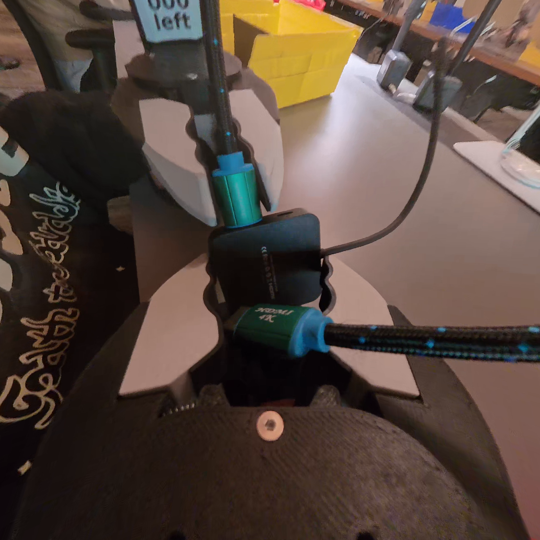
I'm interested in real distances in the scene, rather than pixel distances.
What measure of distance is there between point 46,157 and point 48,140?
1.6 cm

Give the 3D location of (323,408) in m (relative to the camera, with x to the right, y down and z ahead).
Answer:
(0.013, 0.034, 0.056)

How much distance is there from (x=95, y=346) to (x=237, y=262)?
6.75 inches

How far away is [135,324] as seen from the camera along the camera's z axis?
79mm

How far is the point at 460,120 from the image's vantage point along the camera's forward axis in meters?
0.55

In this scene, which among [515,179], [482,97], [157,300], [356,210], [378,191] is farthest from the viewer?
[482,97]

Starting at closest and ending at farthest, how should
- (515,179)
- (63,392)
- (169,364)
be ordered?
(169,364) < (63,392) < (515,179)

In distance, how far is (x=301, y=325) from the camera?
79 mm

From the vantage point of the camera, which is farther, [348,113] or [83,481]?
[348,113]

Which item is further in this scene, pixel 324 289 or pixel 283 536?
pixel 324 289

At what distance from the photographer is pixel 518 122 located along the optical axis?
9.243 ft

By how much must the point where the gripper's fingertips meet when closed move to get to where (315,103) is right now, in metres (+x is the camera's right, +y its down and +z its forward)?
(0.095, -0.335, 0.322)

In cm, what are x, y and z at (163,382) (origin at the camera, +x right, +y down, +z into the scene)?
(-2.9, 3.1, 6.2)

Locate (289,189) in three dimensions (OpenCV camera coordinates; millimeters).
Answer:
(25, -104, 292)

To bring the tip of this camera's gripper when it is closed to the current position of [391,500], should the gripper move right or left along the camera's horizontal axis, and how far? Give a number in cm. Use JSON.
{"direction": "right", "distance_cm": 2.2}

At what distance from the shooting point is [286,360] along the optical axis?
144 mm

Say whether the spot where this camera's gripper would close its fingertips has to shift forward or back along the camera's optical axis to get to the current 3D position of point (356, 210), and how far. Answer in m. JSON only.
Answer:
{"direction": "forward", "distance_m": 0.145}

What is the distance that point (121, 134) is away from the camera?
23.1cm

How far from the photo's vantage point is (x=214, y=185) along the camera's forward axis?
0.344ft

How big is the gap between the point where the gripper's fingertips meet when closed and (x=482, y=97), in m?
2.32

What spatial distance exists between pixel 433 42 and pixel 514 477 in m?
2.50

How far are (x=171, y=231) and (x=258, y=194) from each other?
14.3 cm

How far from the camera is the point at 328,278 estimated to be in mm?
105

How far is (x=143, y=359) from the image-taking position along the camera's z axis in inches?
2.68

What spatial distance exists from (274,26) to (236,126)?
1.954 ft

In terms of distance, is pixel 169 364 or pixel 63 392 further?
pixel 63 392
